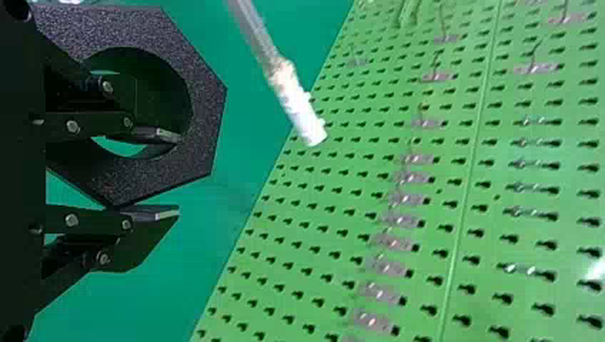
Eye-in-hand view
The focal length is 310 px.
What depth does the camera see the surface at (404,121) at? About 74.9 cm.
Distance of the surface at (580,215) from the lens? About 48.2 cm.
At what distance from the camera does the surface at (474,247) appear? About 52.8 cm.
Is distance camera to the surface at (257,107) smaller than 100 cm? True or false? True.
